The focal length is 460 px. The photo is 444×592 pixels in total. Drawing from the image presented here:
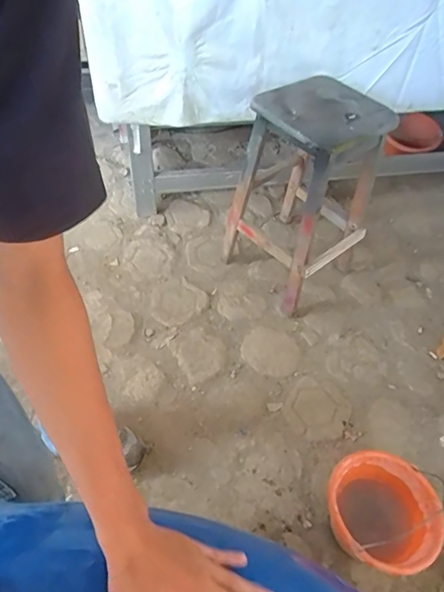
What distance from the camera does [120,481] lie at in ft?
1.300

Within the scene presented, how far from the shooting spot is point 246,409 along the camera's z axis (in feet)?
4.170

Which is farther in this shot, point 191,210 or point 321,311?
point 191,210

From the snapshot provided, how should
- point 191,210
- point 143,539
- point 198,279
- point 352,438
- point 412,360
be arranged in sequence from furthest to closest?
1. point 191,210
2. point 198,279
3. point 412,360
4. point 352,438
5. point 143,539

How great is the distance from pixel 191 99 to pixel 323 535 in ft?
3.934

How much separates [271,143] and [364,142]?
425 millimetres

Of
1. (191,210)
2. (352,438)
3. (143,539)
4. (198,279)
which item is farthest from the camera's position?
(191,210)

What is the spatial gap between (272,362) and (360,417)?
0.926ft

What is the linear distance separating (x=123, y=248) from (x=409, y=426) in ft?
3.480

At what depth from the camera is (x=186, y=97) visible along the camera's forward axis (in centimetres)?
133.7

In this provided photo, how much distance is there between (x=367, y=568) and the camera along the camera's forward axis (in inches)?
41.11

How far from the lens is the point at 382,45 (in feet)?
4.200

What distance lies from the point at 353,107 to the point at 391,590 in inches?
44.53

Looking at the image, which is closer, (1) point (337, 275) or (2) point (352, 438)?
(2) point (352, 438)

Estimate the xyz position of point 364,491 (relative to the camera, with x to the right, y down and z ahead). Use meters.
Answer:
(0.321, 0.442, 1.048)

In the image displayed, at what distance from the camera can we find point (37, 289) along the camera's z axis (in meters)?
0.360

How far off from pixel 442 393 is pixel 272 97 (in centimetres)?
93.7

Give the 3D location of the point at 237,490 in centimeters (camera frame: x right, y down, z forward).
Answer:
(4.0, 48.5, 115.6)

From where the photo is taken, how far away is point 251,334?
4.636ft

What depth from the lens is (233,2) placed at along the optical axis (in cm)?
118.3

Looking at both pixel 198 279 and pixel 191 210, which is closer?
pixel 198 279

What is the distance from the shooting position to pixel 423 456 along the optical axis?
1189mm

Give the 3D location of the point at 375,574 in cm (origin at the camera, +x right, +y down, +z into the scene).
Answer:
(34.4, 62.3, 103.9)
